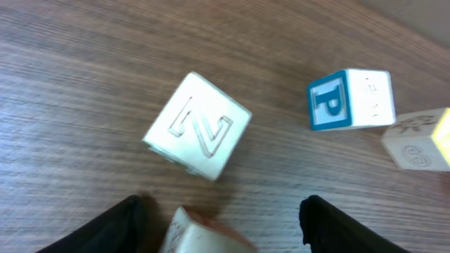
Edge to edge, how wide is the cube at pixel (350, 100), in millimetres? Reply in plain English.
=> From the image, the width of the cube at pixel (350, 100) is estimated at 30mm.
